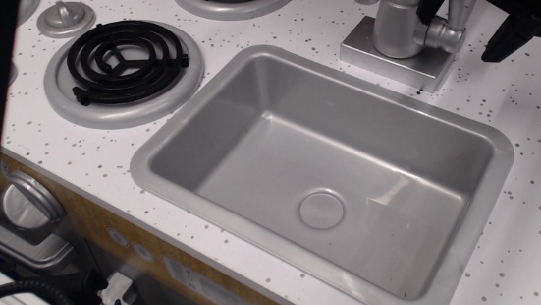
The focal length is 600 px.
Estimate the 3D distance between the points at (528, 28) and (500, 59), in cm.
3.4
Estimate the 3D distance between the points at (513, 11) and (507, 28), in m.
0.022
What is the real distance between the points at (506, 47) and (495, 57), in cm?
1.2
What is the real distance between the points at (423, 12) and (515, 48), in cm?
6.7
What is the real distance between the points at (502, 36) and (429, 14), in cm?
5.3
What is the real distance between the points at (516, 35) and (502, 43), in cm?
1.2
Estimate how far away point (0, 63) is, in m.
0.127
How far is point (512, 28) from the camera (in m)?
0.398
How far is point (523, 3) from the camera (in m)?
0.391
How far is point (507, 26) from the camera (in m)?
0.418
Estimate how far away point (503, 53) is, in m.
0.409
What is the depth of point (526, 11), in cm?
38.7
